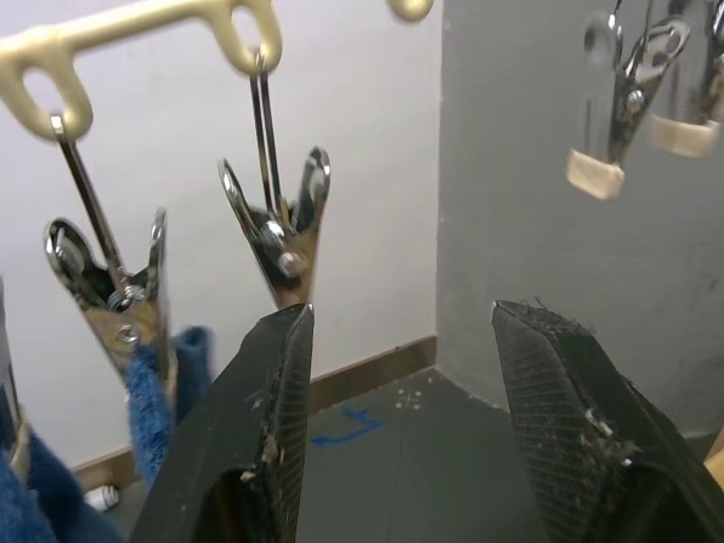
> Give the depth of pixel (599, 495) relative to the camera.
~61mm
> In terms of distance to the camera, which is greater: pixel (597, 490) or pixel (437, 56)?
pixel (437, 56)
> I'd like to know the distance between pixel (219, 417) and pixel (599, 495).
~52mm
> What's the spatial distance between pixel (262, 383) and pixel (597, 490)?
~48mm
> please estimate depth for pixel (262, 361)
~76mm
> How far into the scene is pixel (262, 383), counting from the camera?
~71mm
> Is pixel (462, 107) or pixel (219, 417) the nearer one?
pixel (219, 417)
